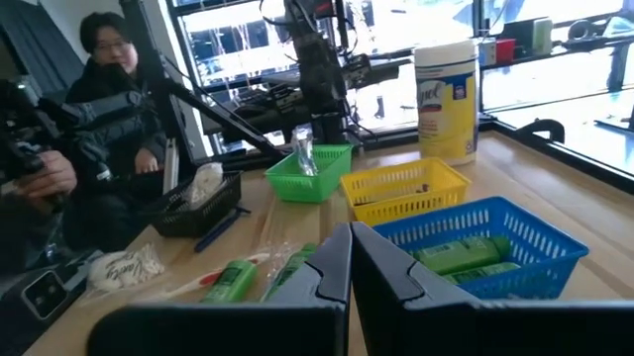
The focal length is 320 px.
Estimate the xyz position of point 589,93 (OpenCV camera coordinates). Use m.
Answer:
(2.694, -0.866, 3.222)

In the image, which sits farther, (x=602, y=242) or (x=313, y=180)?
(x=313, y=180)

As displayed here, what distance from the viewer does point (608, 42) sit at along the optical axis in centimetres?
205.4

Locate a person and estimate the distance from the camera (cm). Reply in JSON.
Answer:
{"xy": [109, 118], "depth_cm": 83.6}

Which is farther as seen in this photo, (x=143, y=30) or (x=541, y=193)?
(x=143, y=30)

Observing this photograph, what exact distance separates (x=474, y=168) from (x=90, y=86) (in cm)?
151.1

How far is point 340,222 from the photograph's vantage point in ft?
1.540

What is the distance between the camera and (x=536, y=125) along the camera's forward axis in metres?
0.611

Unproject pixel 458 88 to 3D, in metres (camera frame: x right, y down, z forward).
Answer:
(0.220, -0.148, 0.523)

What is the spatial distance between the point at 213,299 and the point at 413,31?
11.641ft

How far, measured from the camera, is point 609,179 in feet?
1.435

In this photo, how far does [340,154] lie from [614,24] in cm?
271.1

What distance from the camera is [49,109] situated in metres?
0.672

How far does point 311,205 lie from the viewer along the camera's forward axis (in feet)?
1.761

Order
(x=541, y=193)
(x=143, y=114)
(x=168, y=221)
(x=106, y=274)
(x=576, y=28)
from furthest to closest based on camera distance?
(x=576, y=28), (x=143, y=114), (x=168, y=221), (x=541, y=193), (x=106, y=274)

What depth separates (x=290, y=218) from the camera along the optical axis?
0.505 meters

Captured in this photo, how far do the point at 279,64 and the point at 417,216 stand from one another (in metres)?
3.204

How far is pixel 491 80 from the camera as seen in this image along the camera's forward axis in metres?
3.173
